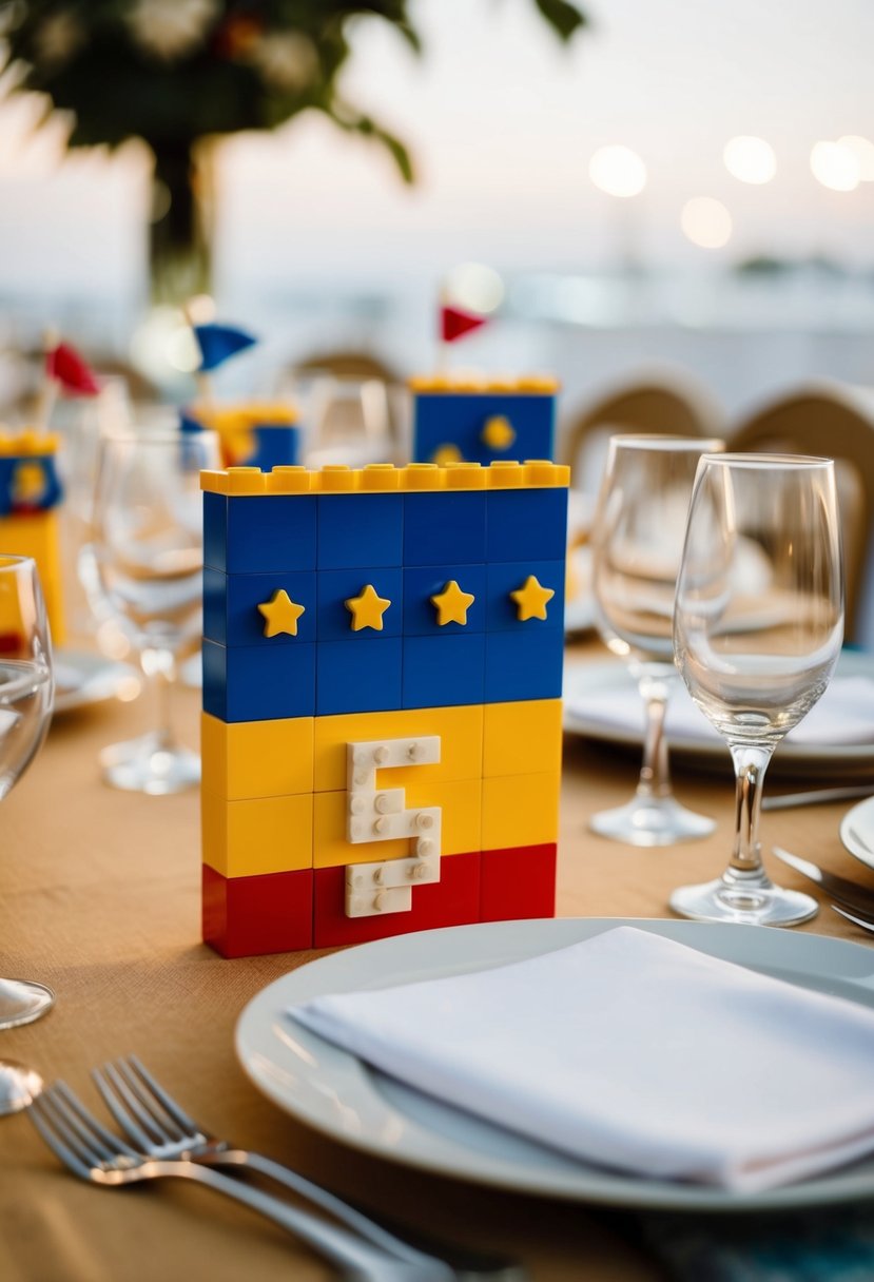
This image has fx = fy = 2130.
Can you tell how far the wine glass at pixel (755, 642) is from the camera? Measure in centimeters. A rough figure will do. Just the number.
82
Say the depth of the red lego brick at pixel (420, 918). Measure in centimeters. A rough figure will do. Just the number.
83
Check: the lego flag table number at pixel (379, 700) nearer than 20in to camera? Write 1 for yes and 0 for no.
0
